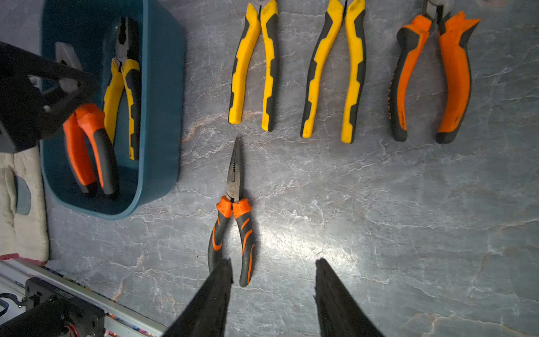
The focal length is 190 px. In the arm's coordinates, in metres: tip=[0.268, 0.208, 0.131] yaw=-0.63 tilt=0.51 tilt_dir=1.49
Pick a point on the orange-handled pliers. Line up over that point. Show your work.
Orange-handled pliers: at (80, 148)
Going straight down, the gripper lands at: (302, 209)
Offset right in the picture: about -0.243 m
Offset up in the picture: about 0.060 m
Picture right, in the arm's axes = (cos(yaw), sin(yaw)) = (cos(-0.63), sin(-0.63)) = (0.808, -0.589)
Picture up, in the arm's axes = (-sin(yaw), cos(yaw)) = (0.589, 0.808)
Move = offset right * picture right + offset up * picture up = -0.243 * (0.808, -0.589) + 0.060 * (0.589, 0.808) = (-0.161, 0.192) m
Target = tip + move = (0.268, 0.208) + (-0.161, 0.192) = (0.107, 0.400) m
Distance to move = sqrt((-0.161)^2 + 0.192^2) = 0.251 m
Already lined up (within 0.02 m)? 0.251 >= 0.02, so no
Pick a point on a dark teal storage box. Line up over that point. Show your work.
Dark teal storage box: at (163, 117)
Going straight down, the gripper lands at: (302, 209)
Offset right in the picture: about -0.150 m
Offset up in the picture: about 0.094 m
Picture right, in the arm's axes = (cos(yaw), sin(yaw)) = (cos(-0.63), sin(-0.63)) = (0.808, -0.589)
Picture up, in the arm's axes = (-sin(yaw), cos(yaw)) = (0.589, 0.808)
Move = offset right * picture right + offset up * picture up = -0.150 * (0.808, -0.589) + 0.094 * (0.589, 0.808) = (-0.066, 0.164) m
Target = tip + move = (0.268, 0.208) + (-0.066, 0.164) = (0.202, 0.372) m
Distance to move = sqrt((-0.066)^2 + 0.164^2) = 0.177 m
Already lined up (within 0.02 m)? 0.177 >= 0.02, so no
